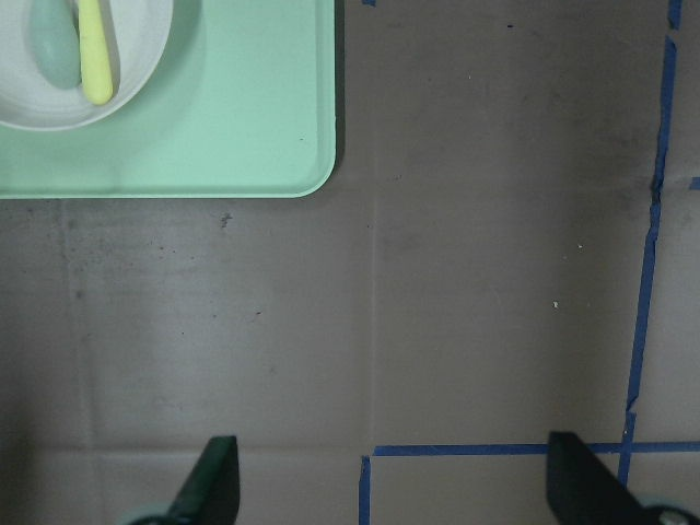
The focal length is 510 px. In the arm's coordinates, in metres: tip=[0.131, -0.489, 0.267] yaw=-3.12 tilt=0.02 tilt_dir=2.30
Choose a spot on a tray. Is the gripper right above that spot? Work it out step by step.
Tray: pixel (232, 119)
Where the gripper would land: (362, 290)
Gap right in the image ≈ -0.100 m
Gap up in the image ≈ 0.140 m
Image right, in the arm's axes = (cos(yaw), sin(yaw)) = (cos(-3.12), sin(-3.12)) = (-1.000, -0.022)
Image up, in the arm's axes = (-sin(yaw), cos(yaw)) = (0.022, -1.000)
Move = gap right × image right + gap up × image up = -0.100 × (-1.000, -0.022) + 0.140 × (0.022, -1.000) = (0.103, -0.138) m
Goal = tip + move = (0.131, -0.489) + (0.103, -0.138) = (0.234, -0.627) m
Distance to move = √(0.103² + (-0.138)²) = 0.172 m
Lined up (within 0.02 m)? 0.172 ≥ 0.02, so no
